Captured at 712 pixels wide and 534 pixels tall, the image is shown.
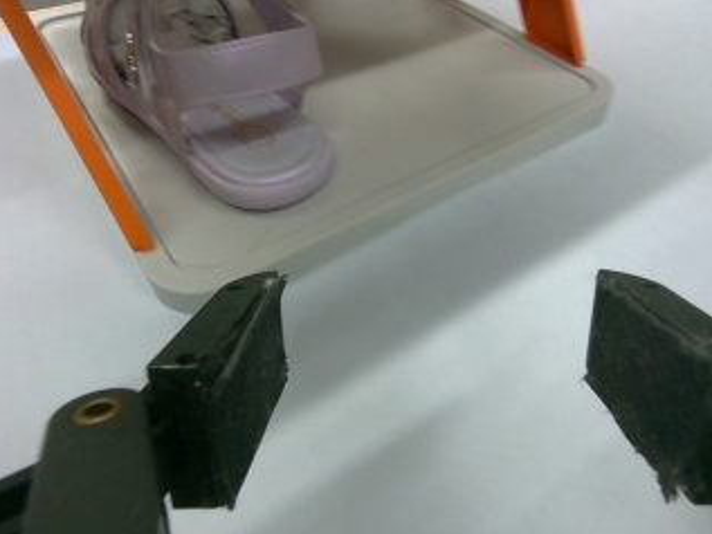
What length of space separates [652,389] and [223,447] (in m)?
0.066

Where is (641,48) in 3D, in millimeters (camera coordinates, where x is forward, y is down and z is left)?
(293, -139, -181)

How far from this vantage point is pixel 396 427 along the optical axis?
14.6 cm

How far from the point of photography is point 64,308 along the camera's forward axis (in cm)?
18.0

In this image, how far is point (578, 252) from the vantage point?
0.187 meters

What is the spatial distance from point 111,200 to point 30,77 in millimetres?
167

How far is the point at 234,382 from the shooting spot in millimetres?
73

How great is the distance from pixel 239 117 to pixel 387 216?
0.076 m

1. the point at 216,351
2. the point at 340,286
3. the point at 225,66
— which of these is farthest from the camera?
the point at 340,286

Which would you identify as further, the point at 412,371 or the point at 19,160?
the point at 19,160

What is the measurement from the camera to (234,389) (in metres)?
0.073

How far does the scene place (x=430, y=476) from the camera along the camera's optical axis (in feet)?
0.448

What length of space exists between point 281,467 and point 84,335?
0.084m

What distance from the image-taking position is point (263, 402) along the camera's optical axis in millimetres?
87

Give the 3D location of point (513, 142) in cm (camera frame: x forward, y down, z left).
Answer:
(21.8, -5.7, -7.2)

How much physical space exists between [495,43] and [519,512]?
25.4 cm

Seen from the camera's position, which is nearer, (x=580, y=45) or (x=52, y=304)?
(x=52, y=304)

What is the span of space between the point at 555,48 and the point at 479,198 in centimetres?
12.2

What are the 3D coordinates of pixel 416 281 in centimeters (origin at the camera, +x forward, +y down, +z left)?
(18.1, 0.5, -2.3)

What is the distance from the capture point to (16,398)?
0.159m

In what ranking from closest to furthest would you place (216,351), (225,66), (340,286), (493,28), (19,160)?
(216,351), (225,66), (340,286), (19,160), (493,28)

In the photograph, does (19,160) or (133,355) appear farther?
(19,160)

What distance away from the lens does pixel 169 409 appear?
68 millimetres
